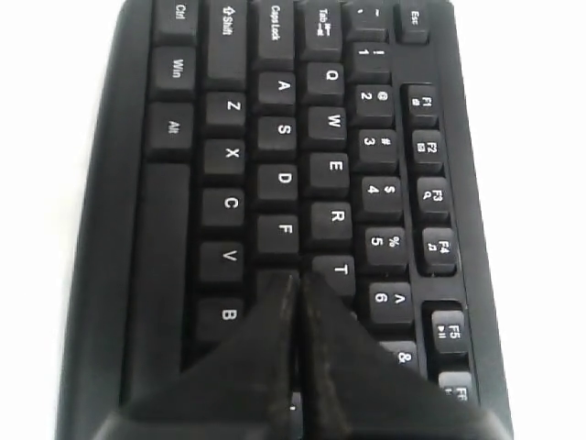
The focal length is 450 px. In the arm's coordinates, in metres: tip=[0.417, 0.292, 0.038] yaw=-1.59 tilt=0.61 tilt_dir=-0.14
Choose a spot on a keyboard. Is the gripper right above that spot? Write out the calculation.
Keyboard: at (287, 137)
Where the gripper would land: (287, 325)
Offset right in the image ≈ 0.000 m
Offset up in the image ≈ 0.067 m
Image right, in the arm's axes = (cos(yaw), sin(yaw)) = (cos(-1.59), sin(-1.59)) = (-0.019, -1.000)
Image up, in the arm's axes = (-sin(yaw), cos(yaw)) = (1.000, -0.019)
Move = offset right * image right + offset up * image up = 0.000 * (-0.019, -1.000) + 0.067 * (1.000, -0.019) = (0.067, -0.001) m
New position = tip + move = (0.417, 0.292) + (0.067, -0.001) = (0.484, 0.291) m
Length of the move = sqrt(0.067^2 + (-0.001)^2) = 0.067 m
Lined up (within 0.02 m)? 0.067 >= 0.02, so no
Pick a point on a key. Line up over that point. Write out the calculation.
Key: at (224, 50)
Where the gripper would land: (287, 325)
Offset right in the image ≈ -0.026 m
Offset up in the image ≈ 0.101 m
Image right, in the arm's axes = (cos(yaw), sin(yaw)) = (cos(-1.59), sin(-1.59)) = (-0.019, -1.000)
Image up, in the arm's axes = (-sin(yaw), cos(yaw)) = (1.000, -0.019)
Move = offset right * image right + offset up * image up = -0.026 * (-0.019, -1.000) + 0.101 * (1.000, -0.019) = (0.101, 0.024) m
New position = tip + move = (0.417, 0.292) + (0.101, 0.024) = (0.518, 0.316) m
Length of the move = sqrt(0.101^2 + 0.024^2) = 0.104 m
Lined up before moving (within 0.02 m)? 0.104 >= 0.02, so no
